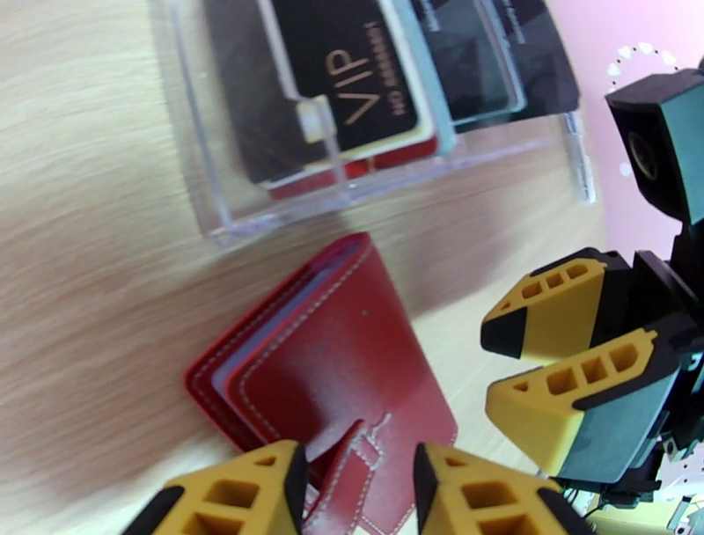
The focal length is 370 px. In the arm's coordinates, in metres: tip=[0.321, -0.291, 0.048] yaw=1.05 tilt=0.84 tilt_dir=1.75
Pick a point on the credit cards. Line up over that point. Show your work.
Credit cards: at (352, 79)
Spot straight below the gripper: (329, 438)
Offset right in the image ≈ -0.012 m (measured in the arm's xy plane; from this camera angle, the point appears right of the landing spot)
Offset up in the image ≈ 0.095 m
Image right, in the arm's axes = (cos(yaw), sin(yaw)) = (cos(1.05), sin(1.05)) = (0.498, 0.867)
Image up, in the arm's axes = (-sin(yaw), cos(yaw)) = (-0.867, 0.498)
Move = offset right * image right + offset up * image up = -0.012 * (0.498, 0.867) + 0.095 * (-0.867, 0.498) = (-0.088, 0.037) m
Target = tip + move = (0.321, -0.291) + (-0.088, 0.037) = (0.233, -0.254) m
Distance to move = sqrt((-0.088)^2 + 0.037^2) = 0.095 m
Lined up before the move (within 0.02 m)? 0.095 >= 0.02, so no
